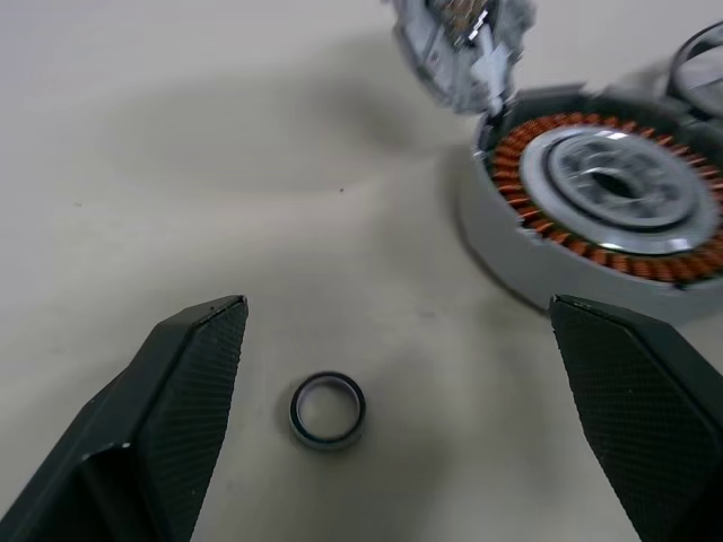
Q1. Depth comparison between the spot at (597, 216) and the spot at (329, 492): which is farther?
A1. the spot at (597, 216)

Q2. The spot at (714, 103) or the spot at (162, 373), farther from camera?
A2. the spot at (714, 103)

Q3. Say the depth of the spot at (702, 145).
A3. 6.1 inches

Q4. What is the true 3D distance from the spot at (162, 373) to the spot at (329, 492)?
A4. 2.2 inches

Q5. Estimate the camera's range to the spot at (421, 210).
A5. 6.2 inches

